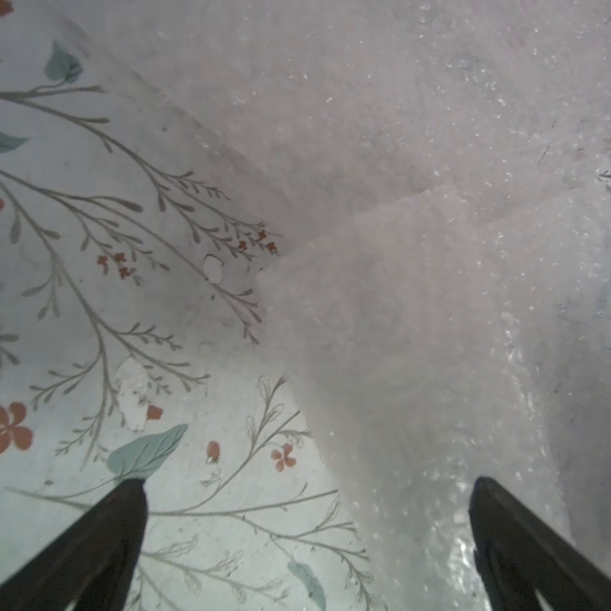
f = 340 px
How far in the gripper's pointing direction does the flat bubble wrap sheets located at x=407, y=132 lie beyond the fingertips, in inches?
Approx. 5.1 inches.
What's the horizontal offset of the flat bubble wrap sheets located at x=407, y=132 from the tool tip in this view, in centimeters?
Roughly 4.4 centimeters right.
